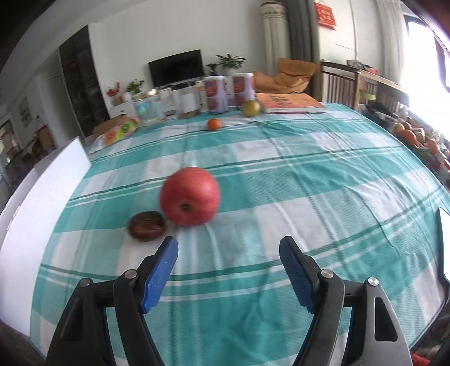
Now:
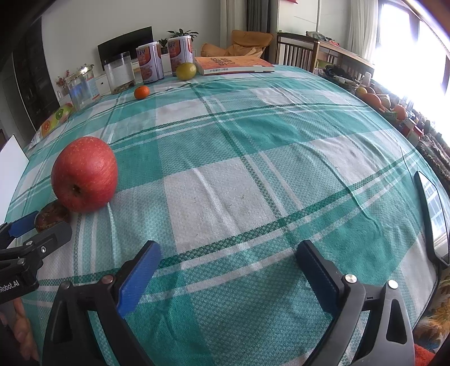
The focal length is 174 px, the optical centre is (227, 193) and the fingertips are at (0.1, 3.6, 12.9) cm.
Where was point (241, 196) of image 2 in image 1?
[309, 226]
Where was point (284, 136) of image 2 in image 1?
[337, 181]
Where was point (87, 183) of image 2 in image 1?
[203, 205]
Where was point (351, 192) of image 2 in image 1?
[381, 226]
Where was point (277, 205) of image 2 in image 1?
[332, 233]
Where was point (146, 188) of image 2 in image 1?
[241, 213]
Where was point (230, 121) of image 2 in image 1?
[297, 165]
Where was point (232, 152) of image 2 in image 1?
[302, 192]
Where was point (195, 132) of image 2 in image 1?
[272, 172]
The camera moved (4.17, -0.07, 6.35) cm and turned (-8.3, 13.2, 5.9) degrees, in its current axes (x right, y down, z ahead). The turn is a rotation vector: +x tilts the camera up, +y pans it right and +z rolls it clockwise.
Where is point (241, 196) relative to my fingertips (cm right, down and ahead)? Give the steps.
In image 1: (309, 226)
Lens distortion: too large to triangulate
Depth ≈ 14.0 cm
Right of the camera = (x − centre x) × depth / focal length = (241 − 227) × 14.0 / 174 = 1.1 cm
Down from the camera = (y − centre y) × depth / focal length = (196 − 193) × 14.0 / 174 = 0.2 cm
Offset = (right, down, depth) − fingertips = (1.1, 0.2, 14.0) − (0.1, 3.6, 12.9) = (1.0, -3.4, 1.1) cm
Would the fingertips close on that exact spot? no
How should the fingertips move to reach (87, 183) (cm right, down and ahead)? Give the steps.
In image 1: (203, 205)
Lens distortion: too large to triangulate
Depth ≈ 10.1 cm
Right of the camera ≈ -10.7 cm
Down from the camera ≈ -0.8 cm
Offset = (right, down, depth) − fingertips = (-10.7, -0.8, 10.1) − (0.1, 3.6, 12.9) = (-10.8, -4.4, -2.8) cm
Would the fingertips close on that exact spot? no
